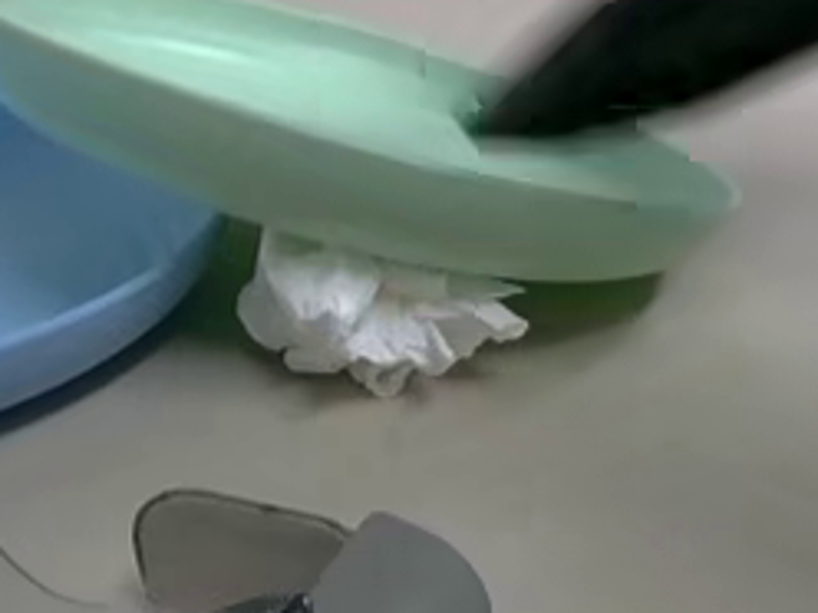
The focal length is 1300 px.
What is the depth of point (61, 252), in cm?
31.7
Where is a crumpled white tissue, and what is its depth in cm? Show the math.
Pixel: (374, 311)
Endpoints: (239, 294), (480, 348)
Size in the image = √((480 - 239)² + (348 - 294)²) = 247 px
Actual size ≈ 5.2 cm
Depth = focal length × actual size / size in the image = 1300 × 5.2 / 247 = 27.4 cm
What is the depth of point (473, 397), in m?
0.269
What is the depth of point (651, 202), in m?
0.271
